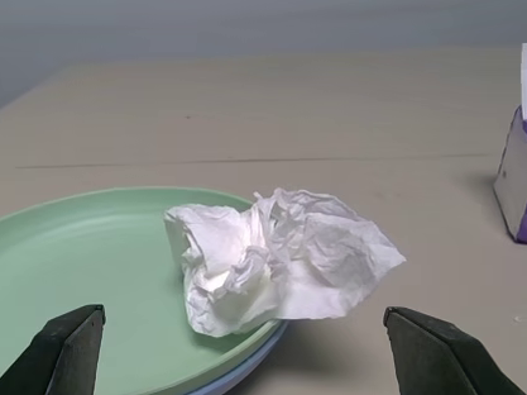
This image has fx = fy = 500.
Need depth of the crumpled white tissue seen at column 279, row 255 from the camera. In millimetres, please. ~169 mm
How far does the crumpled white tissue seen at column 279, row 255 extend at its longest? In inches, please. ~3.0 in
